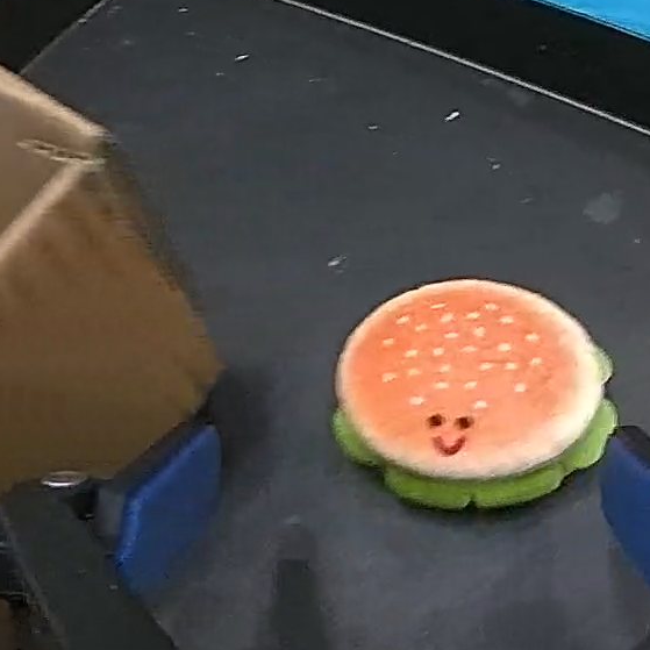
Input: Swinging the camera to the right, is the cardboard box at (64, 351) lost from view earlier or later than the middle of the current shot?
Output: Earlier.
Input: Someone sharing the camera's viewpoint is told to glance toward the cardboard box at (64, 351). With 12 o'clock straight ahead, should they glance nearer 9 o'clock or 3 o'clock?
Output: 9 o'clock.
